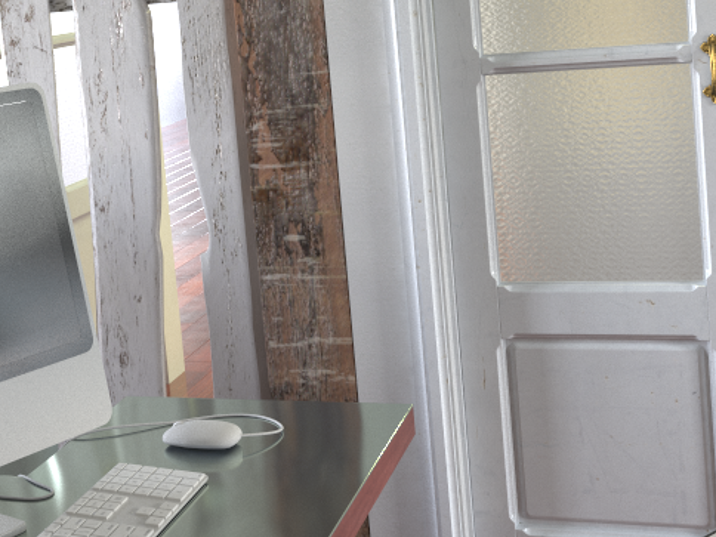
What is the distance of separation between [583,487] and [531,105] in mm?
725

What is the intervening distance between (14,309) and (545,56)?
1242mm

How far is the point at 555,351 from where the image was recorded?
2.53 meters

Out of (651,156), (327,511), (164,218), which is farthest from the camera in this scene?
(164,218)

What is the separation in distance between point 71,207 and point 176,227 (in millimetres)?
3076

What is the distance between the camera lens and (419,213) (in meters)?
2.45

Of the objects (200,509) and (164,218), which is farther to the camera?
(164,218)

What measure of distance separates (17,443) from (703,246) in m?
1.38

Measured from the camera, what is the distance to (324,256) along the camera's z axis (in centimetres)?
255

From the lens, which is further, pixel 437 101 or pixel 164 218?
pixel 164 218

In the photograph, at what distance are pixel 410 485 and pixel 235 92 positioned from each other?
2.72 feet

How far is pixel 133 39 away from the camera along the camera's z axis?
8.48 feet

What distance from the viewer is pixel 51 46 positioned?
2634 mm

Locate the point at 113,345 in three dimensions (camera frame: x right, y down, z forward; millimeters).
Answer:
(-513, 162, 2764)

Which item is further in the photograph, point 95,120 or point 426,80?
point 95,120

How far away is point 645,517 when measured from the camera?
2570 millimetres

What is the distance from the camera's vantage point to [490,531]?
2645 millimetres

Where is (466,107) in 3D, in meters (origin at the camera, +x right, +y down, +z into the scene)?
(0.20, -0.30, 2.45)

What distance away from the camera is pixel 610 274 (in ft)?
8.12

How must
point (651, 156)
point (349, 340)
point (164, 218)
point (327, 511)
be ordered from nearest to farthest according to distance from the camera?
point (327, 511) < point (651, 156) < point (349, 340) < point (164, 218)

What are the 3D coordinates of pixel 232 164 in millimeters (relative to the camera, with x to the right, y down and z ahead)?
(-247, -204, 2595)

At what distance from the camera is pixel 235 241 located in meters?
2.63

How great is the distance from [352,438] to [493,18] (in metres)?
1.01
